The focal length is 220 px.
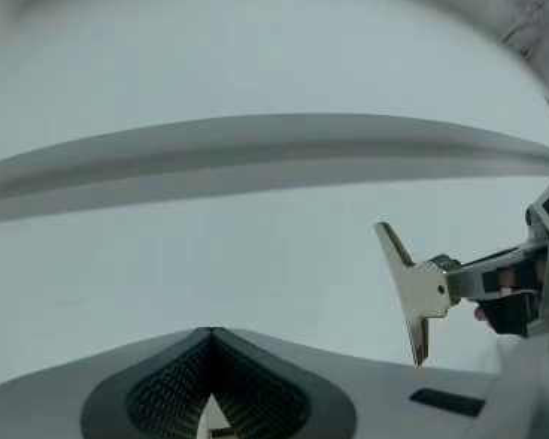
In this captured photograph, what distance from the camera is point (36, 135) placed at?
1.297 ft

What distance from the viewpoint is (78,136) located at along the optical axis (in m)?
0.43

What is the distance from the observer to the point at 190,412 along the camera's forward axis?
3.09 inches

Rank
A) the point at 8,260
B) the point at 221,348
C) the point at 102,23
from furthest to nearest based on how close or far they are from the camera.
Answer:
the point at 102,23 → the point at 8,260 → the point at 221,348

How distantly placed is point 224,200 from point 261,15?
76.5cm

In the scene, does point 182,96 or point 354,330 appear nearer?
point 182,96

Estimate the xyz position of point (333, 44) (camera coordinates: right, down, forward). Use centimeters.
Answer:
(25.2, -63.4, 72.8)

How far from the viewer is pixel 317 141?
0.74m

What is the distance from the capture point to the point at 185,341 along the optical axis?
87mm

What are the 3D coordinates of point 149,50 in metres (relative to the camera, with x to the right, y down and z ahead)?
(-0.379, -0.577, 0.560)

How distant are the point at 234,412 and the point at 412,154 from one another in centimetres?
102.1

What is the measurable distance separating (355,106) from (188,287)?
702mm

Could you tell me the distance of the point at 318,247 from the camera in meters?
0.67

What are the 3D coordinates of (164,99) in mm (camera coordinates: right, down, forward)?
(-281, -333, 513)

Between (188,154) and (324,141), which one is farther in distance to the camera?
(324,141)

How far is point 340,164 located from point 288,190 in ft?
0.70

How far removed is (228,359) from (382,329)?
28.32 inches

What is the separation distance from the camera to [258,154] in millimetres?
702

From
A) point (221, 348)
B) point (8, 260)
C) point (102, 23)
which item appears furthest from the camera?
point (102, 23)

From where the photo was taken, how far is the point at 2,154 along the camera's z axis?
349 millimetres

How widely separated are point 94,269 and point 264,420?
65.6 cm

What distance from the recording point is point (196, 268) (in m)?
0.57

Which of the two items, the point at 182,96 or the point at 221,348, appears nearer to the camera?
the point at 221,348
